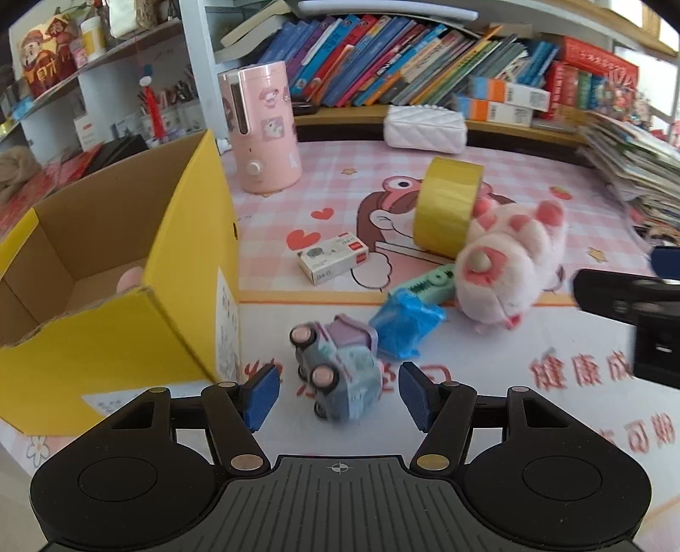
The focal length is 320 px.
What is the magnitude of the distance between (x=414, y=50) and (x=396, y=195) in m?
0.33

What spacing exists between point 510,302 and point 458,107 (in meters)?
0.44

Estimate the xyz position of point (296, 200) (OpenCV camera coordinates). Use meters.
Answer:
(-0.053, -0.109, 0.358)

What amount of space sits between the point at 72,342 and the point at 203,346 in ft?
0.22

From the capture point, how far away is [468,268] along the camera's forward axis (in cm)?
19.1

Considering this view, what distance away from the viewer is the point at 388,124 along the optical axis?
1.350 feet

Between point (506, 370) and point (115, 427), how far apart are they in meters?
0.21

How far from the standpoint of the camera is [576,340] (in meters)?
0.20

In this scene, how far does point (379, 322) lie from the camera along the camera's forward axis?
19.6 centimetres

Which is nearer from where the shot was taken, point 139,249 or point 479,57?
point 139,249

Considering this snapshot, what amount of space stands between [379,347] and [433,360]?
38 mm

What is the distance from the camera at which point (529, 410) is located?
0.260 feet

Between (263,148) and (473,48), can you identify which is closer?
(263,148)

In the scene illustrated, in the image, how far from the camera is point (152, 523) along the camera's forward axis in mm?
37

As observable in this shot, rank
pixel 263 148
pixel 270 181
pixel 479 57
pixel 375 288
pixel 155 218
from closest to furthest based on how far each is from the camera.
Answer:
pixel 375 288 → pixel 155 218 → pixel 263 148 → pixel 270 181 → pixel 479 57

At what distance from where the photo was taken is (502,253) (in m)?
0.18

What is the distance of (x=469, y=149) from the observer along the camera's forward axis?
17.76 inches

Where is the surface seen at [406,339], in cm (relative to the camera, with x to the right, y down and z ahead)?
(4.0, 2.9, 19.0)

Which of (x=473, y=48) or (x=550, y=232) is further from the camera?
(x=473, y=48)

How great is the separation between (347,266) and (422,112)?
0.32 metres

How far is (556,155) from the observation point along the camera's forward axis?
450 millimetres

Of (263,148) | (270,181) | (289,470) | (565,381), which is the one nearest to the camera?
(289,470)

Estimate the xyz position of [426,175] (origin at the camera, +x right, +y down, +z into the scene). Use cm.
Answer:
(6.5, -8.9, 22.4)
